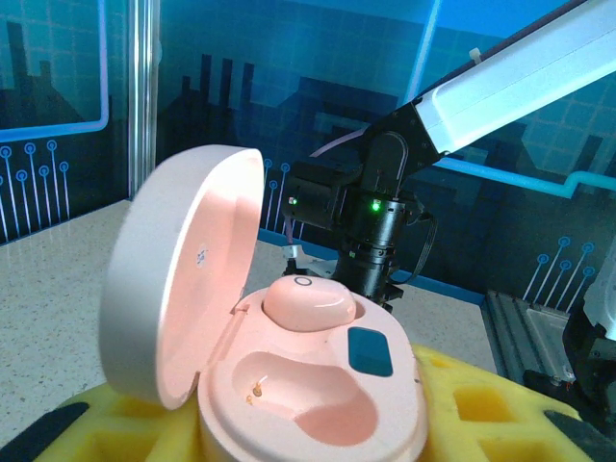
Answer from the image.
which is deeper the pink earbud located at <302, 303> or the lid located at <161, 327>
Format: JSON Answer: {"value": "pink earbud"}
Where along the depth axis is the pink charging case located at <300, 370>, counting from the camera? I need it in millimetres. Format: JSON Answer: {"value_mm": 67}
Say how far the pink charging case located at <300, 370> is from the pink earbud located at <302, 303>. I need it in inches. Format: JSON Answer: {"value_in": 0.6}
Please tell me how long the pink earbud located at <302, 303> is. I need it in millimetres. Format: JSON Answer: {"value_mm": 21}
